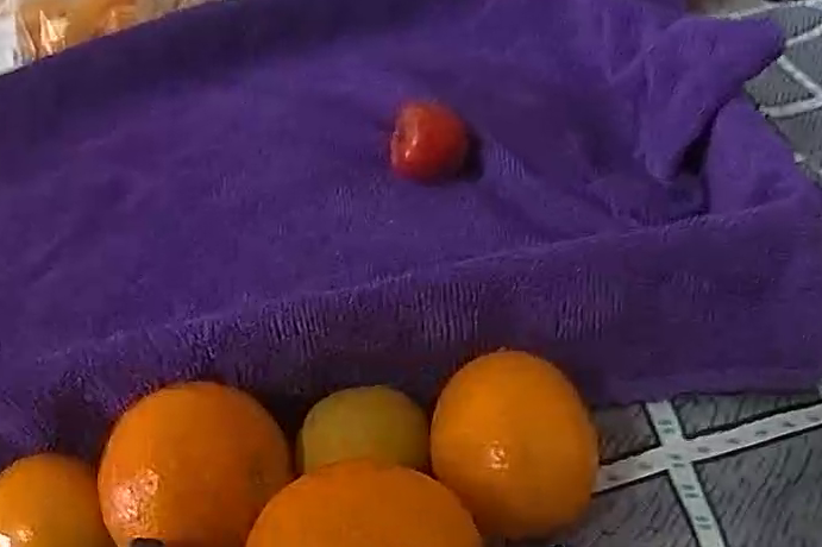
Query: For the purple towel at (174, 201) to end up at the small red fruit at (432, 142), does it shift right or left?
Result: Right
Query: Quick check: is the small red fruit at (432, 142) more than 1.1 cm wide? Write 1 for yes and 0 for no.
Result: 1
